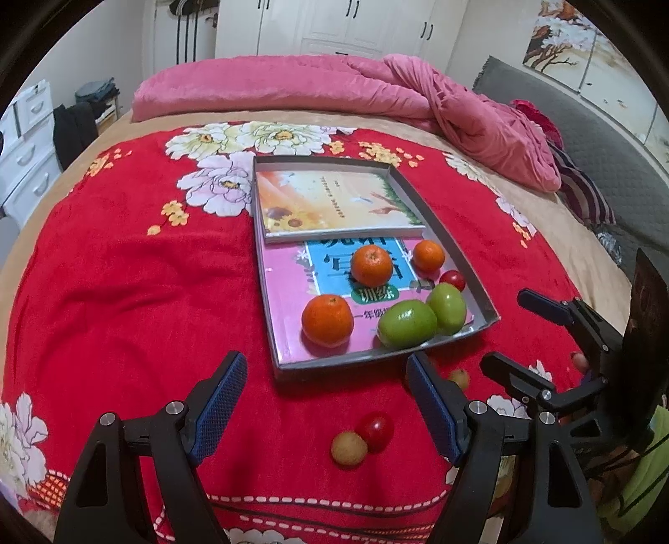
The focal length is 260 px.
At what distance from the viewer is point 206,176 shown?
1.020 feet

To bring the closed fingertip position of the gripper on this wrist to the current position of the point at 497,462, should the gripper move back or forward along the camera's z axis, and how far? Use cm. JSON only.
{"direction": "back", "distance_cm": 8.2}

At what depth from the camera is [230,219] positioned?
0.897 feet

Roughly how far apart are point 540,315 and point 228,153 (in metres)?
0.462

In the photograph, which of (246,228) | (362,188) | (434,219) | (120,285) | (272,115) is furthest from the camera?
(272,115)

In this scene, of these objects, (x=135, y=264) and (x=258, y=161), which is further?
(x=258, y=161)

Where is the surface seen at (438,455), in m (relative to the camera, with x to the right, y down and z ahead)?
(0.094, 0.144, 0.171)

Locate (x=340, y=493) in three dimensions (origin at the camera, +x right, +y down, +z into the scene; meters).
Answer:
(0.008, 0.152, 0.145)

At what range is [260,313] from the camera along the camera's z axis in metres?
0.218

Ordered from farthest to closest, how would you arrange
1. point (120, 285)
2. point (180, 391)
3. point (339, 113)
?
point (339, 113), point (120, 285), point (180, 391)

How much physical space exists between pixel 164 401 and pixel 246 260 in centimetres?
15.3

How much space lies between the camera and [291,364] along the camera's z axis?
194mm

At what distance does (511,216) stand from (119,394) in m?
0.642

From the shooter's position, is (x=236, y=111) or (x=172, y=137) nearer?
(x=172, y=137)

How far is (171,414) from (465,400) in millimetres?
105

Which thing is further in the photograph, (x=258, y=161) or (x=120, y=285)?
(x=258, y=161)

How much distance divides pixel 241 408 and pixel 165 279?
0.148 m

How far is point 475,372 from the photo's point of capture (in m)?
0.222

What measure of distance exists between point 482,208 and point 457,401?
1.446ft

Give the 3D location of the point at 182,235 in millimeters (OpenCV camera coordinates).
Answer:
(-155, -53, 237)

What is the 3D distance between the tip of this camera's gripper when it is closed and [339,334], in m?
0.060

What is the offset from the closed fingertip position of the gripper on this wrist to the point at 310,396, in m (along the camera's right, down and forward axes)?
(-0.014, 0.050, 0.056)

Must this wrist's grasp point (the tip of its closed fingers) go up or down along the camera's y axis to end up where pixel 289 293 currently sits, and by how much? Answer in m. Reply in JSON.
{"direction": "up", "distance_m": 0.028}

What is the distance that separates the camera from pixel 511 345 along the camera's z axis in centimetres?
24.3

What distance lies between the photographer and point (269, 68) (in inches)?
21.66

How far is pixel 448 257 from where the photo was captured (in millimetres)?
297

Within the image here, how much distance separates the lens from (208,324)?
20.4cm
